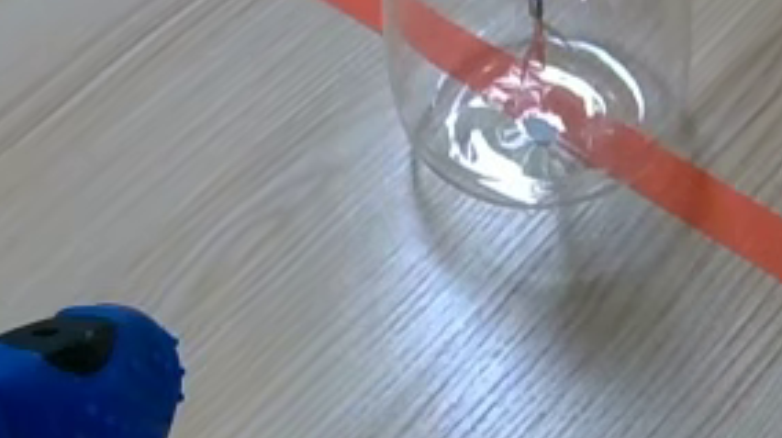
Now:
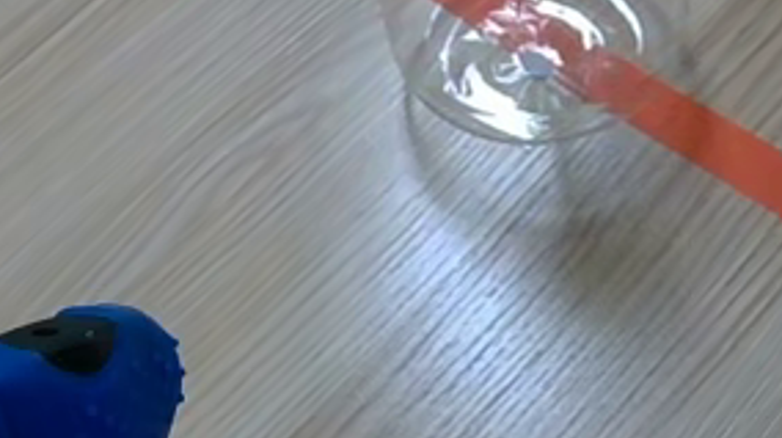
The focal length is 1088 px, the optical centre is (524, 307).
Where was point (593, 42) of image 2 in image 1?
[595, 109]
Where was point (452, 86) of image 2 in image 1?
[458, 151]
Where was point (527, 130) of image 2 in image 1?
[531, 195]
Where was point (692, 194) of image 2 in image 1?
[692, 257]
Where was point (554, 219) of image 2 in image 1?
[557, 281]
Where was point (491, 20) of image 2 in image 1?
[496, 87]
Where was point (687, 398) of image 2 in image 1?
out of view
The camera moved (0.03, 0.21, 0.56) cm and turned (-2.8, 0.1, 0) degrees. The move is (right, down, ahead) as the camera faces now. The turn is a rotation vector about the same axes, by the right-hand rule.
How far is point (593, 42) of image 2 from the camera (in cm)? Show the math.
In image 1: (595, 109)
Lens distortion: small
Without the rotation = (595, 109) rotated by (2.8, -0.1, 0) degrees = (594, 54)
Shift in y = 54 − 42 = 12 px
Pixels from centre = 54 − 307 = -253 px
Depth = (focal length × move down − pixels from centre × move ahead) / shift = (1088 × 0.21 − (-253) × 0.56) / 12 = (228.48 − (-141.68)) / 12 = 370.16 / 12 = 30.8 cm
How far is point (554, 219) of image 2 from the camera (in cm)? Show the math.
In image 1: (557, 281)
Lens distortion: small
Without the rotation = (557, 281) rotated by (2.8, -0.1, 0) degrees = (555, 228)
Shift in y = 228 − 219 = 9 px, too small to triangulate
Depth ≈ 32.7 cm
